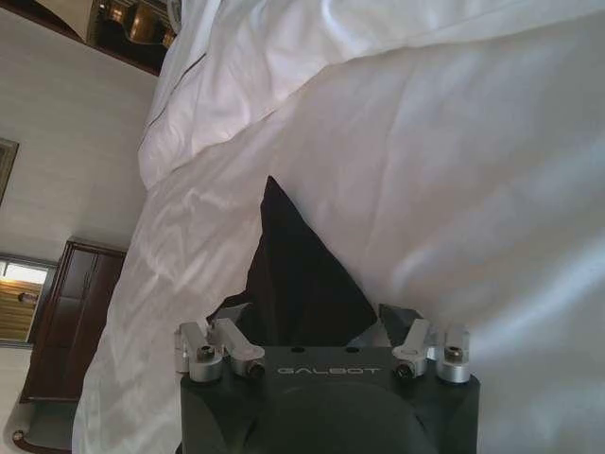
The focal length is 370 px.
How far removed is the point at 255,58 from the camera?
0.404 meters

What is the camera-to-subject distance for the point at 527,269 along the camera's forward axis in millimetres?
156

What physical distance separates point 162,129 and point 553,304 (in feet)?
3.049

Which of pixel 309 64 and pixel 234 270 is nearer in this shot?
pixel 309 64

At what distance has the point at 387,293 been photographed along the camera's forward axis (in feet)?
0.715

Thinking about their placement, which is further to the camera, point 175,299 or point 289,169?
point 175,299

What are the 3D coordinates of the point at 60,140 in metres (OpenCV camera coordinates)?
(-1.938, -0.725, 2.977)

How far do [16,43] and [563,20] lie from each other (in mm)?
3743

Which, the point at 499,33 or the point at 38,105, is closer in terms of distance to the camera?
the point at 499,33

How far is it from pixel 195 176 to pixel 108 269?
2418 mm

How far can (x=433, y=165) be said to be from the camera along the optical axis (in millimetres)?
216

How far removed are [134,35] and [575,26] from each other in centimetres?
236.2

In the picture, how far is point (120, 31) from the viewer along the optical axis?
2.951 meters

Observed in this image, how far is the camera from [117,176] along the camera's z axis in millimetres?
3189

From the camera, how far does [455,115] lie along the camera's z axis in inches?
8.44

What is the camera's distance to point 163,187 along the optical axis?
1060 mm

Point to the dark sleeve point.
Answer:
(302, 275)

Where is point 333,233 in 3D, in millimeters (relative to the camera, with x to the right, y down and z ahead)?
(25, 3, 276)
